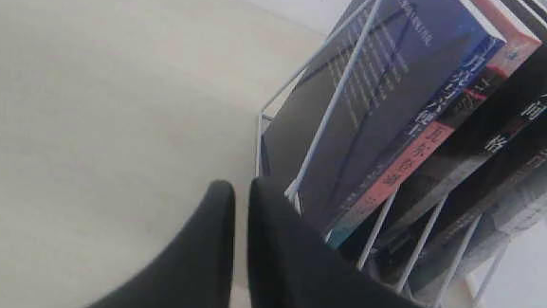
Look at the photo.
Query: Am I, at my fingertips, closer than 31cm to the blue book at (387, 84)?
(a) No
(b) Yes
Result: b
Query: Am I, at my fingertips, closer than 9.4cm to the rack at (338, 84)?
(a) No
(b) Yes
Result: a
